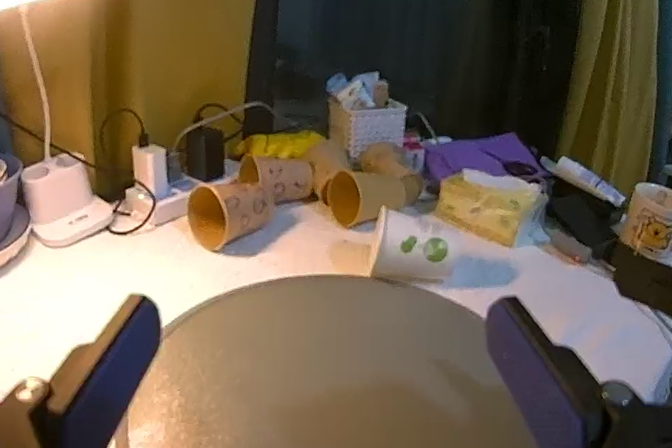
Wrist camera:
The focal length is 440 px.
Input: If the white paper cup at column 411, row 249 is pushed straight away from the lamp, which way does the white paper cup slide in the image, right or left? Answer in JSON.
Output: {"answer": "right"}
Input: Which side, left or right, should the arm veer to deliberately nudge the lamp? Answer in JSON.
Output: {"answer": "left"}
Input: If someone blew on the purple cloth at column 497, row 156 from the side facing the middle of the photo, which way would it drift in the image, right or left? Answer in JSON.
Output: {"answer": "right"}
